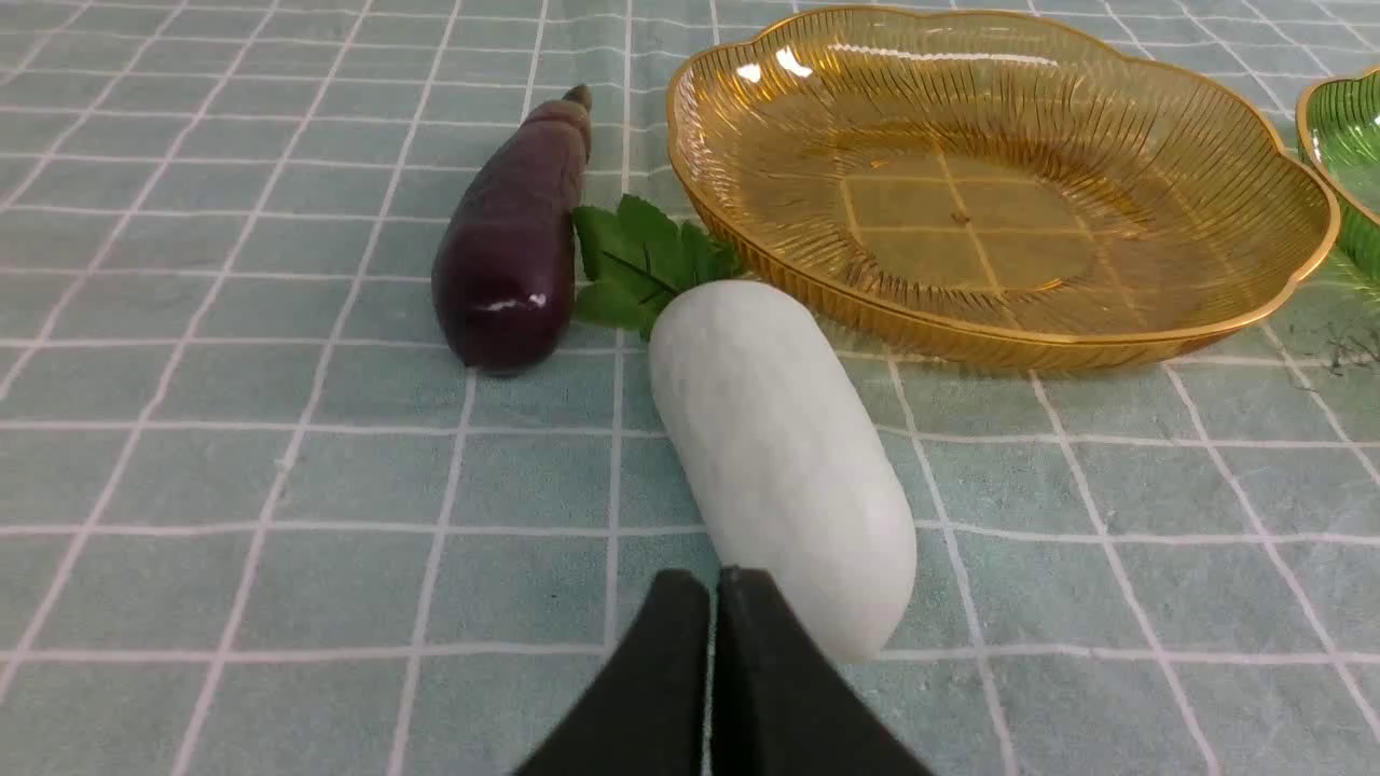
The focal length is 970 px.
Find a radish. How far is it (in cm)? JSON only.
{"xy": [798, 494], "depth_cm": 23.1}
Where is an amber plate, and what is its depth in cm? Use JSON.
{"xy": [1018, 197], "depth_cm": 42.0}
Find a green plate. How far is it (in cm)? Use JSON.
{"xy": [1339, 104], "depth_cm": 45.5}
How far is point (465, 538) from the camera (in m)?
0.27
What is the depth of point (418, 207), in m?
0.40
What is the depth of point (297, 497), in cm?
27.9
